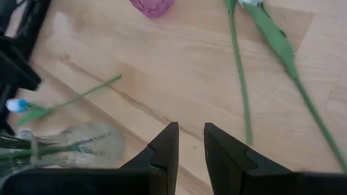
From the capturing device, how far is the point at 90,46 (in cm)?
38.7

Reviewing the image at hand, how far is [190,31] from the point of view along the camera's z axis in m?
0.281

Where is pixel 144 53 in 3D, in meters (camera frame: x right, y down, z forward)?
(-0.049, -0.074, 0.317)

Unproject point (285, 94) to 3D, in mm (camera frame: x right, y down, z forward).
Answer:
(127, -3, 214)

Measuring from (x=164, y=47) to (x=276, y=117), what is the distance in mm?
188

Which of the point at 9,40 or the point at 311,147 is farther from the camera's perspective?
the point at 9,40

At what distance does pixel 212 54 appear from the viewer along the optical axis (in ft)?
0.854

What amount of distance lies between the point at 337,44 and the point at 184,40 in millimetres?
181

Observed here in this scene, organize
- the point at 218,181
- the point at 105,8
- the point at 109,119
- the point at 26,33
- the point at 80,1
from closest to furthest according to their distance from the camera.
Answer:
1. the point at 218,181
2. the point at 109,119
3. the point at 105,8
4. the point at 80,1
5. the point at 26,33

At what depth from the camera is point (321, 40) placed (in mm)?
203

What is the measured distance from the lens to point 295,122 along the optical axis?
20.6 cm

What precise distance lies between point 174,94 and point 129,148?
11.5 centimetres

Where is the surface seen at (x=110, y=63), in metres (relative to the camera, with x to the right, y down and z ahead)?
(-0.118, -0.063, 0.353)

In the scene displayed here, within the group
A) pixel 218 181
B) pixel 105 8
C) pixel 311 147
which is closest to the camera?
pixel 218 181

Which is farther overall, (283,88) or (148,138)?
(148,138)

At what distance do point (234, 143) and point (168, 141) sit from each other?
0.027m

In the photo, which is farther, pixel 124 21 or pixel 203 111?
pixel 124 21

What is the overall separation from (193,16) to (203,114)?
146mm

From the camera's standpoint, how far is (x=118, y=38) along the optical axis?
0.351 metres

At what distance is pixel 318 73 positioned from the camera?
0.201 meters

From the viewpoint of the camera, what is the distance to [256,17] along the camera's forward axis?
0.210 m

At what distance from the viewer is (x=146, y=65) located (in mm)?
311

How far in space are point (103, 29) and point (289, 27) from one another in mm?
320
